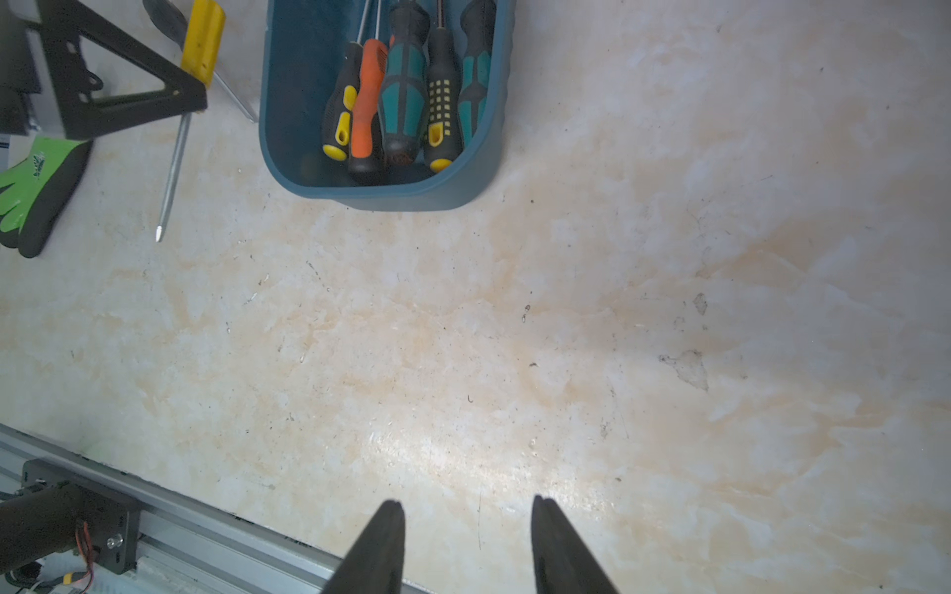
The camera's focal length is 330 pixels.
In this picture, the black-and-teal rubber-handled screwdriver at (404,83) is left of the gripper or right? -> left
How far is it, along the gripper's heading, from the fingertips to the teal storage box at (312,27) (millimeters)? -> 240
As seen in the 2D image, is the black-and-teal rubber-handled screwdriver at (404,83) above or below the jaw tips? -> above
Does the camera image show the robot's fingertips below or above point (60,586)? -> above
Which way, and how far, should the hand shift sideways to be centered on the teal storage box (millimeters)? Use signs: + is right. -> -117
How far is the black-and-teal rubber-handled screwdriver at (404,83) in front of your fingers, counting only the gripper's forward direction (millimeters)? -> 175
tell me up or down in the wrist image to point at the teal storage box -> up
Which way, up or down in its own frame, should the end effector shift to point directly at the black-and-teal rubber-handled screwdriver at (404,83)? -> up
